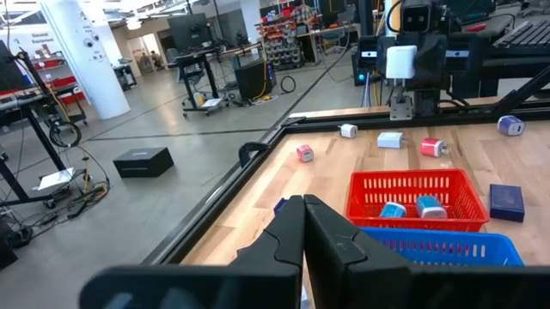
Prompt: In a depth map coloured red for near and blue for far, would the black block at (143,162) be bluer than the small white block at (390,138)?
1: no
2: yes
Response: 2

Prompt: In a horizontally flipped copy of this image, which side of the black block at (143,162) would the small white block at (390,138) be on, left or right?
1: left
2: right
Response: 1

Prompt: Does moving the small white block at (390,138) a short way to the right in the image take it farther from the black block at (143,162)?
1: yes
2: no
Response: 1

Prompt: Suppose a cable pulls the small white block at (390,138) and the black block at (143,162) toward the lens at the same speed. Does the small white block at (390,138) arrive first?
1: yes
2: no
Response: 1

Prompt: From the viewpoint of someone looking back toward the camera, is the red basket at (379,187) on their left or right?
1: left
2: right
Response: 1

